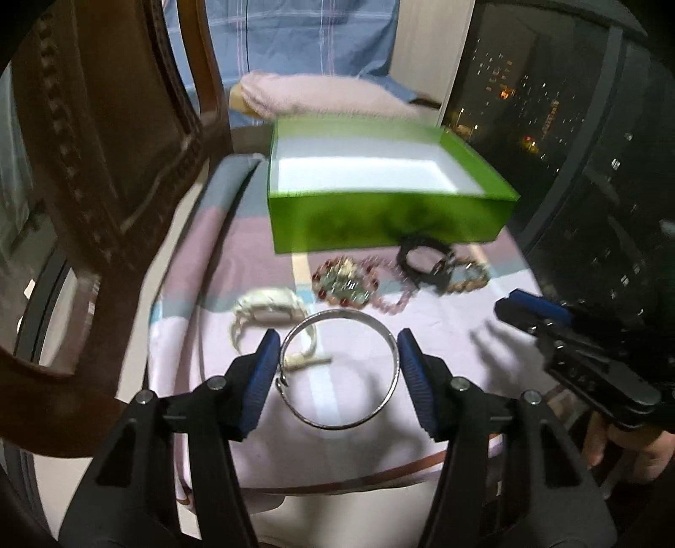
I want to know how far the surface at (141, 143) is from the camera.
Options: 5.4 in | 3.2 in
5.4 in
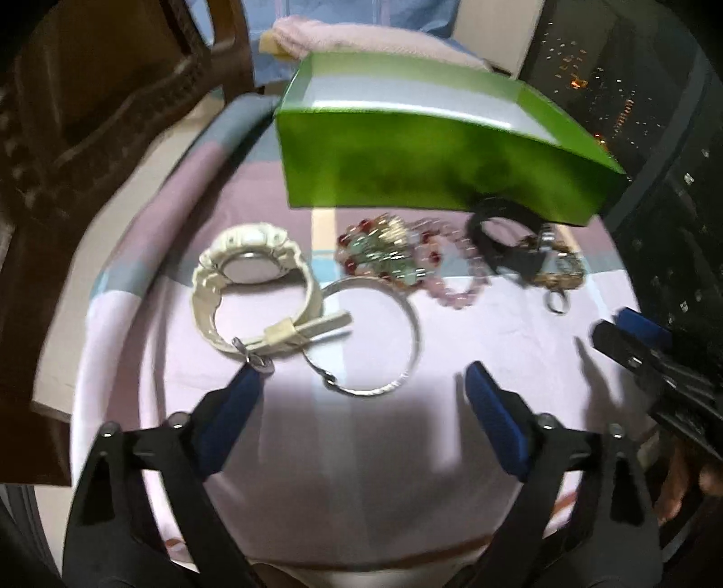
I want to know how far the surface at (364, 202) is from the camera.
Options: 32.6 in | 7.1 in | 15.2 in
7.1 in
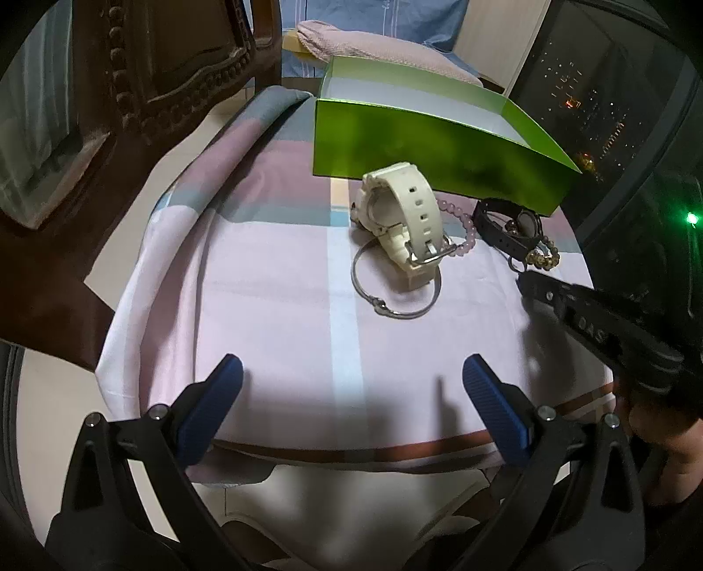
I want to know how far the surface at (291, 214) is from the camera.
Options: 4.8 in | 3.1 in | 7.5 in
7.5 in
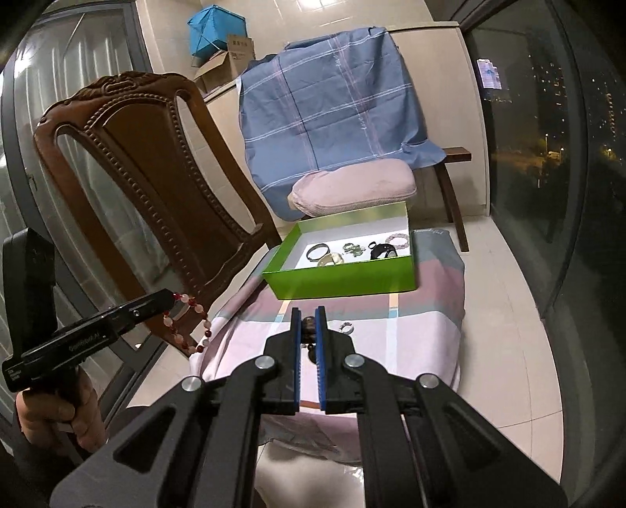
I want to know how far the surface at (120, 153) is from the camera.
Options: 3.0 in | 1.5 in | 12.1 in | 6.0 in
12.1 in
